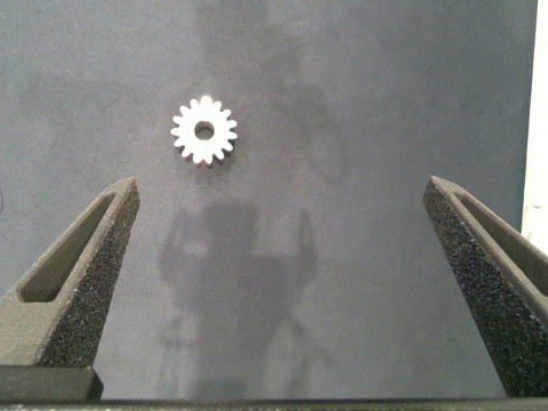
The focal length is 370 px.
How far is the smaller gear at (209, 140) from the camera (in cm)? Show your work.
Physical size ≈ 4.6 cm
Endpoints: (190, 108), (221, 159)
Apparent size = √((221 - 190)² + (159 - 108)²) = 60 px
Depth = focal length · physical size / apparent size = 370 · 4.6 / 60 = 28.4 cm
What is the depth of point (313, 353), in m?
0.326
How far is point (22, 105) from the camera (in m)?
0.297
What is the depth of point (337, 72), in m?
0.322
